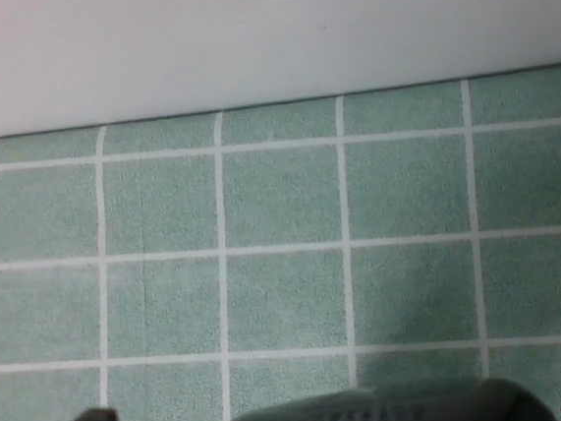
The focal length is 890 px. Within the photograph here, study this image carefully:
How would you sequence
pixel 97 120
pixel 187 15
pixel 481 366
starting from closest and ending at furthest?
pixel 187 15
pixel 481 366
pixel 97 120

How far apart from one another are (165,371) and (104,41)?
12.7 cm

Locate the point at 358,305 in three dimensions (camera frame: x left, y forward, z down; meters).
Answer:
(-0.029, 0.334, 0.036)

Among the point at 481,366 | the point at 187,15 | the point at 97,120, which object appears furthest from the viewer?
the point at 97,120

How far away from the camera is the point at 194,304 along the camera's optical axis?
348 mm

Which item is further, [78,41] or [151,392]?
[151,392]

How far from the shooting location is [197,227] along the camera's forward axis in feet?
1.164

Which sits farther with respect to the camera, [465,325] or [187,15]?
[465,325]

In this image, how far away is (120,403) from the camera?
13.56 inches

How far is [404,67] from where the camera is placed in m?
0.330

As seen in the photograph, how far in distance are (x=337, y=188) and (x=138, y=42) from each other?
9.6cm

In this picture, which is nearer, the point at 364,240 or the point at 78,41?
the point at 78,41

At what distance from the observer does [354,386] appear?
32.7cm

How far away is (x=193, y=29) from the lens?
0.952 ft

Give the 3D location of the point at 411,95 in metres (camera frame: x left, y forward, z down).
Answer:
(-0.051, 0.349, -0.045)

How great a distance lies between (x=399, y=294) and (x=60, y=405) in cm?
14.0

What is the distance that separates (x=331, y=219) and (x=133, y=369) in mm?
97

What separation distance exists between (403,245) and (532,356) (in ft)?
0.206

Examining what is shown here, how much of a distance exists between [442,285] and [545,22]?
0.331ft

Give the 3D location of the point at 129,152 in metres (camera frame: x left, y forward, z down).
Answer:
(0.062, 0.369, -0.023)

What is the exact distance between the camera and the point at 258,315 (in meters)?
0.341

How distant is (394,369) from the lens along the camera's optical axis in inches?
12.84

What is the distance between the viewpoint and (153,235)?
1.175 feet
